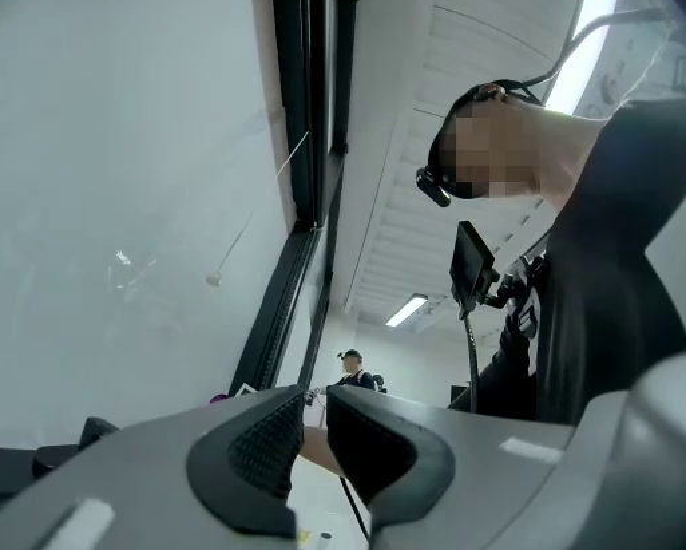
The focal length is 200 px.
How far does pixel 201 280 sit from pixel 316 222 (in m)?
0.522

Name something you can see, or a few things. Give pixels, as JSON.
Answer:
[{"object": "distant person", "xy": [351, 367]}]

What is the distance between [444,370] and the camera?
3558 mm

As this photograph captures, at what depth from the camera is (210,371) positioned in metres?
0.357

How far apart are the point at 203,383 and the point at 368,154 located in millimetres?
1733

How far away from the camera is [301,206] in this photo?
0.709 m

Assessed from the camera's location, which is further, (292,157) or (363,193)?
(363,193)

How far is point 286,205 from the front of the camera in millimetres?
677

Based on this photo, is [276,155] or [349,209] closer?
[276,155]

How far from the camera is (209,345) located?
1.148 ft

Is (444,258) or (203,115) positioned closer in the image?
(203,115)

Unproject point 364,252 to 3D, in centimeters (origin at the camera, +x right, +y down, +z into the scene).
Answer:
(24.8, -26.3, 233.1)

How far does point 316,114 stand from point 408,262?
2.227 metres

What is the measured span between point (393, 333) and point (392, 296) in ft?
3.224

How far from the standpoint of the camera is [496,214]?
5.723 feet

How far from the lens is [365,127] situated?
4.365ft

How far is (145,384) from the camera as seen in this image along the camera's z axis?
0.183 meters

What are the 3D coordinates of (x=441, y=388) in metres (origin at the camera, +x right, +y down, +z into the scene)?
(1.941, 2.114, 3.372)
